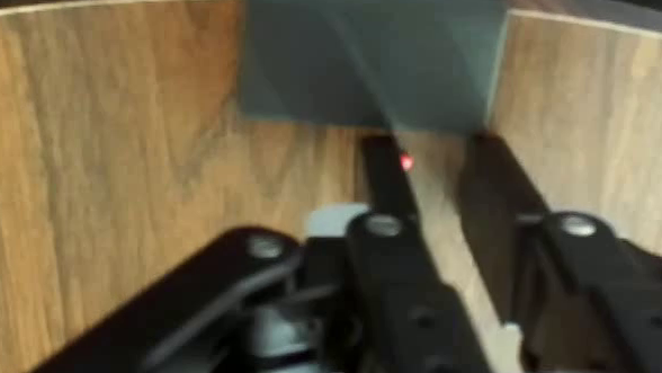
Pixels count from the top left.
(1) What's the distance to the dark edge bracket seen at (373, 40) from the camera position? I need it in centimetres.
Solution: 15.7
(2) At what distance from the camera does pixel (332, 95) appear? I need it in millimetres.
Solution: 162
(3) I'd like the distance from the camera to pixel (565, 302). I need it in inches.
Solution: 4.7
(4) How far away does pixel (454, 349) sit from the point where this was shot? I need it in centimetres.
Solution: 9.5
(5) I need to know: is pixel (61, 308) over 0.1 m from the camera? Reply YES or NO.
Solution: YES
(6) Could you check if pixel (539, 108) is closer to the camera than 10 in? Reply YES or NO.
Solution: YES
